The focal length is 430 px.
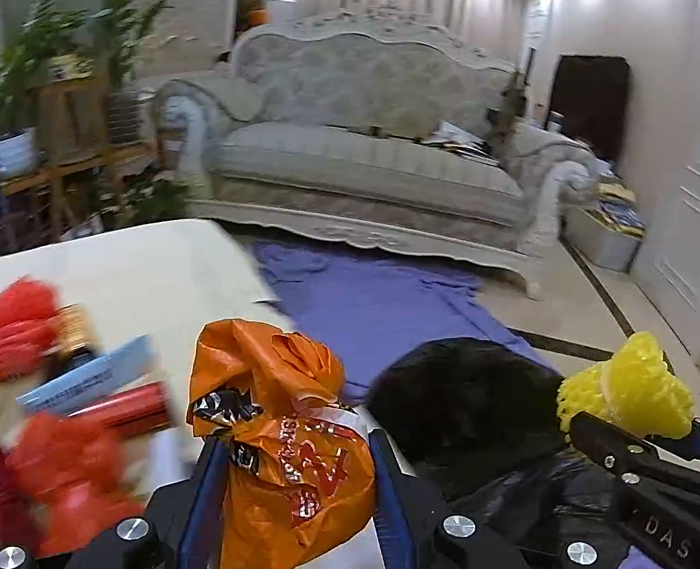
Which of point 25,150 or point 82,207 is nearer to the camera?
point 25,150

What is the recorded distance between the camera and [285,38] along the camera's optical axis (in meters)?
2.026

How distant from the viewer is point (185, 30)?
3213 millimetres

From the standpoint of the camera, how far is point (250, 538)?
0.296 ft

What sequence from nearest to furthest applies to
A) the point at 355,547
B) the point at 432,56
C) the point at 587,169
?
the point at 355,547 → the point at 587,169 → the point at 432,56

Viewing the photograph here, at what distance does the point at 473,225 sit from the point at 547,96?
339.1 cm

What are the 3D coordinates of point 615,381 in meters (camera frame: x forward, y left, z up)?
(0.155, -0.117, -0.037)

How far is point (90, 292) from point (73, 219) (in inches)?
49.25

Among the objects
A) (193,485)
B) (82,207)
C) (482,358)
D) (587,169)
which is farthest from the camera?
(587,169)

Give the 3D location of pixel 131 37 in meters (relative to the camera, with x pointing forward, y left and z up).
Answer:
(1.211, 0.747, 0.945)

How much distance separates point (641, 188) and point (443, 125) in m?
1.561

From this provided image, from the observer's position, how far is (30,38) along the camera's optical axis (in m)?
0.878

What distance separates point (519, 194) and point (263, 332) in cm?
165.2

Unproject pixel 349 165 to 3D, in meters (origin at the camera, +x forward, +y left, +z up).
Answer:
(1.580, -0.005, 0.457)

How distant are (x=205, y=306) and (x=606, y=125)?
3.400 metres

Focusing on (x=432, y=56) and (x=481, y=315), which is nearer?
(x=481, y=315)

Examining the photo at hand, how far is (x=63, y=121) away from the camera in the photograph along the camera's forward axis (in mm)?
1102

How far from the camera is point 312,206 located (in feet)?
5.546

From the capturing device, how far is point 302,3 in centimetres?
484.0

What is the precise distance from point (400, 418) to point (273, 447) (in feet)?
1.008

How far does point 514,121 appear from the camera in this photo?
73.47 inches

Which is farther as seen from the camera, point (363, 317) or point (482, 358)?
point (363, 317)

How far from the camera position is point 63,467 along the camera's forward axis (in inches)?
5.17
